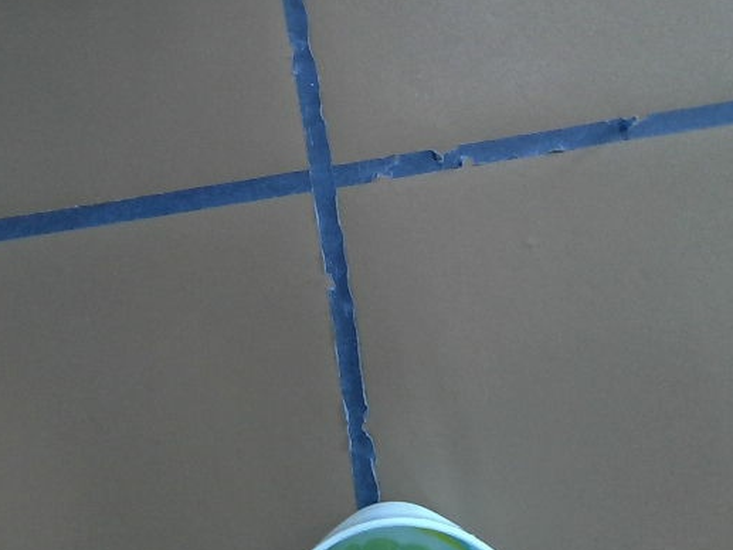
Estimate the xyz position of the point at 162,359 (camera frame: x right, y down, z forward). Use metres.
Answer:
(-0.083, 0.034, 0.265)

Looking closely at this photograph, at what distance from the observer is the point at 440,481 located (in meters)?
0.26

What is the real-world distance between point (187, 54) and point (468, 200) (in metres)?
0.14

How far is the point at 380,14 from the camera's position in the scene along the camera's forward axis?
28.5 cm

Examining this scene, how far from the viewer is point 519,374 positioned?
0.26m

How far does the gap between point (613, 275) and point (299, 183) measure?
0.13m

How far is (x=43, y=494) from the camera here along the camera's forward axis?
0.26 metres

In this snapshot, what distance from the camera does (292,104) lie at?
0.28 m

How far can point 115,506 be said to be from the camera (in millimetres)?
257

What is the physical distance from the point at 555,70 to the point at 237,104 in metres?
0.14

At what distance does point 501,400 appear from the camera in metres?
0.26

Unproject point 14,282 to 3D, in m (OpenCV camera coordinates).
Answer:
(-0.147, 0.003, 0.271)

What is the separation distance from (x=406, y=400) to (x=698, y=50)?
0.630 feet

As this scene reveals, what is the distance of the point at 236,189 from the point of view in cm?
27.5

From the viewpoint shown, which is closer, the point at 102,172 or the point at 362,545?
the point at 362,545

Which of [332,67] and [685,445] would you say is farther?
[332,67]

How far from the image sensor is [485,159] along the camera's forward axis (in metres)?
0.27

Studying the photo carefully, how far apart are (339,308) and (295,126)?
80mm

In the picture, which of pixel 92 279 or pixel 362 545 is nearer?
pixel 362 545

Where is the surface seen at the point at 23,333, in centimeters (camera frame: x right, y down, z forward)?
(-14.2, 2.4, 26.8)

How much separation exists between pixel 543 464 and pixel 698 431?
61 millimetres
